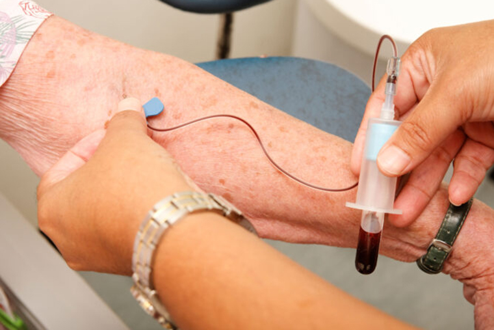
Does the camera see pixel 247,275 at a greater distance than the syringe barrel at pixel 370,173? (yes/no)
no
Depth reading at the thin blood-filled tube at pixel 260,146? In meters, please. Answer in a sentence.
Its depth is about 0.404 m.
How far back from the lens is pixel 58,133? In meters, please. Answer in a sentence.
Its depth is about 0.404 m.
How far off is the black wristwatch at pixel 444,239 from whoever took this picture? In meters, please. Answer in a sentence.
The black wristwatch at pixel 444,239 sits about 0.390 m away.
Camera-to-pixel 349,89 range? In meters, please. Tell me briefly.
Approximately 0.506 m.
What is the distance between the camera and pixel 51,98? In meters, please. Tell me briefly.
0.402 m or so.
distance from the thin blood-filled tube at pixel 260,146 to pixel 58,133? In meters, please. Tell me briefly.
Approximately 0.128 m.
